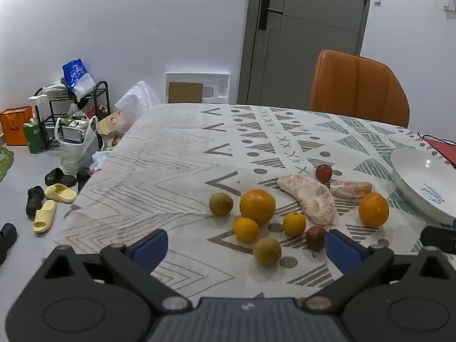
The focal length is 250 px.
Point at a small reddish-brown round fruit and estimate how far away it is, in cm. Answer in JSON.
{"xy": [315, 236], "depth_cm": 23.1}
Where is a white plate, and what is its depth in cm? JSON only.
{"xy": [430, 183], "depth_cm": 36.9}
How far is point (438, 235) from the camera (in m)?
0.144
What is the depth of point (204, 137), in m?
0.406
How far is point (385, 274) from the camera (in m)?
0.077
